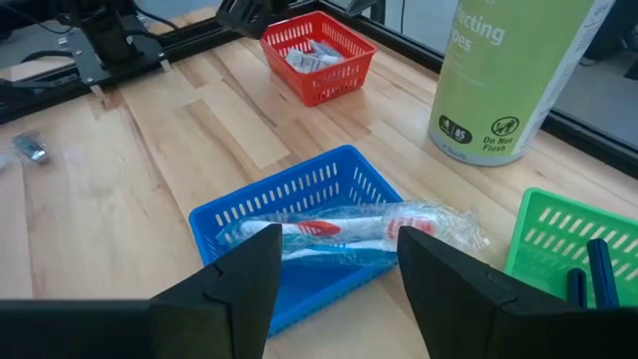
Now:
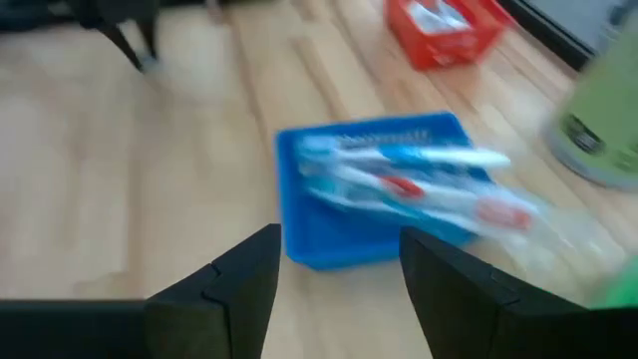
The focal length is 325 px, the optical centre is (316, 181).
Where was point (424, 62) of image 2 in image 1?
[312, 98]
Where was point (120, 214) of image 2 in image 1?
hidden
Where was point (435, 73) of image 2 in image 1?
[325, 104]
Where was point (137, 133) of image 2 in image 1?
[34, 245]
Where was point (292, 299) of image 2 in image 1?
out of view
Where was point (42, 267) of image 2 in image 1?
out of view
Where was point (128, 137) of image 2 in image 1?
[24, 253]
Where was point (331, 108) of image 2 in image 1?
[238, 162]
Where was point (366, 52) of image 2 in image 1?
[259, 101]
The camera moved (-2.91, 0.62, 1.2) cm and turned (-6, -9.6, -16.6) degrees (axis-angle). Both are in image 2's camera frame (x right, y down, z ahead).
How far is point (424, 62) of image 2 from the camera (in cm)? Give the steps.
In image 1: (312, 98)
Lens distortion: small
With the camera's turn undone = (312, 98) rotated by (6, 9.6, 16.6) degrees = (397, 70)
Parallax in x = 397 − 424 = -27 px
Pixels from centre = 397 − 316 = 81 px
Depth = (focal length × move right − pixels from centre × move ahead) ÷ parallax = (325 × (-2.91) − 81 × 1.2) ÷ (-27) = (-945.75 − 97.2) ÷ (-27) = -1042.95 ÷ (-27) = 38.6 cm
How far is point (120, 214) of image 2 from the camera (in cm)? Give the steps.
In image 1: hidden, so can't triangulate
Estimated depth ≈ 28.6 cm
